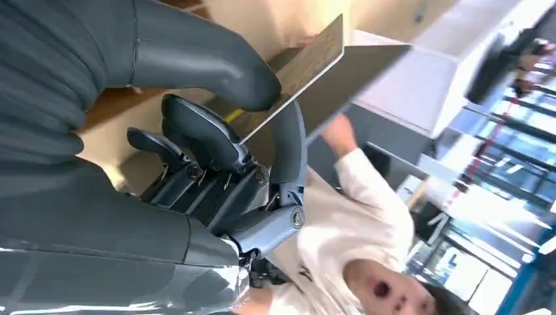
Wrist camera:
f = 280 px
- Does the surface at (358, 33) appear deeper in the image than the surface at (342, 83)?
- yes
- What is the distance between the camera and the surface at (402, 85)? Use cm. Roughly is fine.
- 64 cm from the camera.
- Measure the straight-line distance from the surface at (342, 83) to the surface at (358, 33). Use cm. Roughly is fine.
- Around 39 cm, point to point.
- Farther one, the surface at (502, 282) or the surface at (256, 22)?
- The surface at (502, 282) is the farther one.
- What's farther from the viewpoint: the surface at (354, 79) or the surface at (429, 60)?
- The surface at (429, 60) is deeper.
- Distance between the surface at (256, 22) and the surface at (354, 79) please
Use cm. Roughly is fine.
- Best guess: 22 cm.
